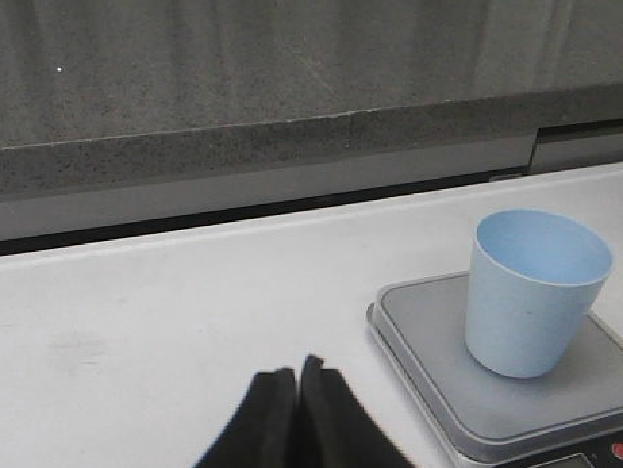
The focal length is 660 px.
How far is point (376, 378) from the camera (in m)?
0.452
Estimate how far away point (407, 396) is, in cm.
43.9
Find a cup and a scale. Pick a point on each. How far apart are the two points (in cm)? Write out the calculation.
Cup: at (542, 267), depth ≈ 41.8 cm
Scale: at (575, 460), depth ≈ 37.9 cm
Difference in the image plane ≈ 10.9 cm
Depth difference = 41.8 - 37.9 = 3.9 cm
Total distance = √(difference in the image plane² + depth difference²) = √(10.9² + 3.9²) = 11.6 cm
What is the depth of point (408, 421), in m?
0.422
